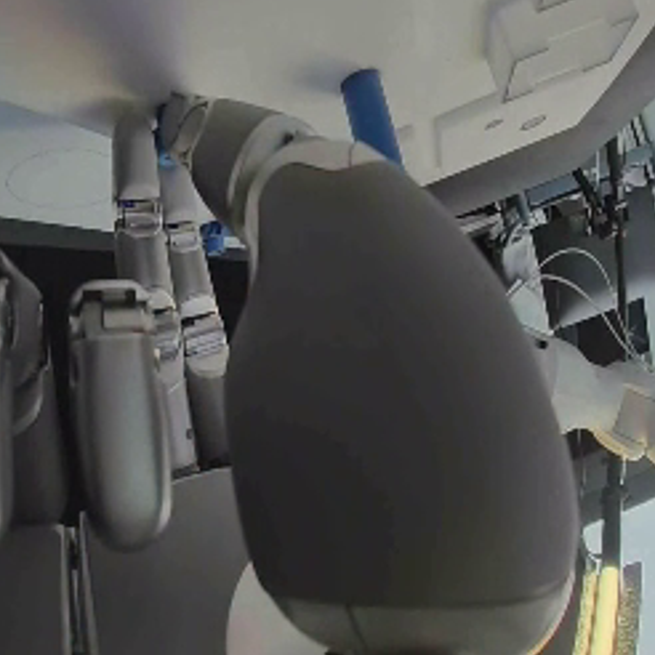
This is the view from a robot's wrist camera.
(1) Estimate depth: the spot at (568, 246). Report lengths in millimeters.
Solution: About 1373 mm.
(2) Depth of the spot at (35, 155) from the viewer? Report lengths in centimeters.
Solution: About 11.4 cm.
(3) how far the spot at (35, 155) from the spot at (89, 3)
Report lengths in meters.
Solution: About 0.083 m.
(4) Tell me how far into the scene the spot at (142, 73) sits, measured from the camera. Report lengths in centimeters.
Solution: About 9.7 cm.
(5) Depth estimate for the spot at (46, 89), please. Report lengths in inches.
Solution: About 3.2 in.
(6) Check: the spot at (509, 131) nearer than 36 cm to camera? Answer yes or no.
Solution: Yes.
